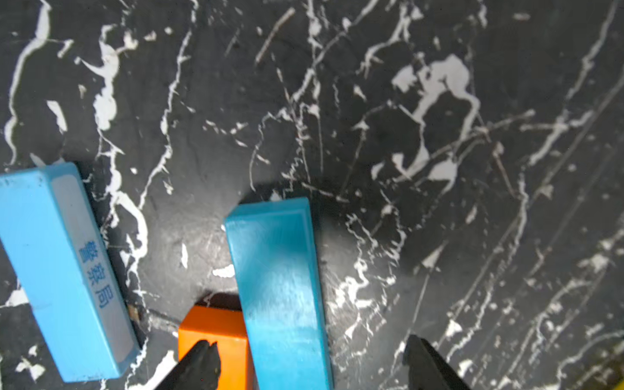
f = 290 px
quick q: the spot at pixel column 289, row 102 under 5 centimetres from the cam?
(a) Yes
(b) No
b
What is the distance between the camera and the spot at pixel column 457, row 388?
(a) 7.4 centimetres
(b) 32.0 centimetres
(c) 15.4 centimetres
a
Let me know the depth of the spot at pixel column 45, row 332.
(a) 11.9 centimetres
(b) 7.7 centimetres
a
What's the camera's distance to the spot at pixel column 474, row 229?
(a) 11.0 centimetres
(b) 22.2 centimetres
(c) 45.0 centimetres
a
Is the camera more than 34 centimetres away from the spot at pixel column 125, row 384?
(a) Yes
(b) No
b
